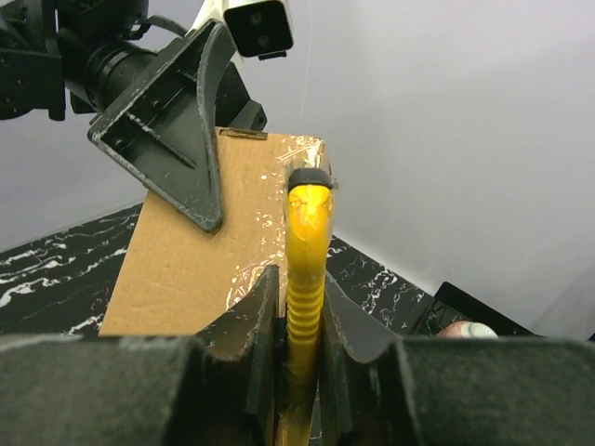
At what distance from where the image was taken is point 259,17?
0.238 metres

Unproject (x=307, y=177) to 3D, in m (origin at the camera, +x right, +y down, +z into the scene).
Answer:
(0.001, -0.010, 0.076)

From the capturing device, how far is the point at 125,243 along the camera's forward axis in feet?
2.280

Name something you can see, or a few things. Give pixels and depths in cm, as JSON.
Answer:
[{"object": "yellow utility knife", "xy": [308, 242], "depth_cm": 7.3}]

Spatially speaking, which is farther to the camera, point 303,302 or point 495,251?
point 495,251

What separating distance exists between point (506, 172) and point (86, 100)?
634mm

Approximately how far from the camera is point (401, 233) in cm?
79.9

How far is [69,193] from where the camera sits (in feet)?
2.364

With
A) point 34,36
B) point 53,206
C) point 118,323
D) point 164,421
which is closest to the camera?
point 164,421

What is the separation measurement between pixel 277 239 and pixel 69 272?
0.576 m

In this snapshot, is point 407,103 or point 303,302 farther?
point 407,103

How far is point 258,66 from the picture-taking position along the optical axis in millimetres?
835

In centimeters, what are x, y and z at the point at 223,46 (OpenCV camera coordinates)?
(-4.6, -10.6, 21.4)

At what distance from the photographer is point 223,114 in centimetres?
25.8

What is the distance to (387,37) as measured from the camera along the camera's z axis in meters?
0.658

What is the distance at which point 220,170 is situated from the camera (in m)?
0.200

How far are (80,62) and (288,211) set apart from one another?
0.257 m

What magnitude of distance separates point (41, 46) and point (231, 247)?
0.614ft
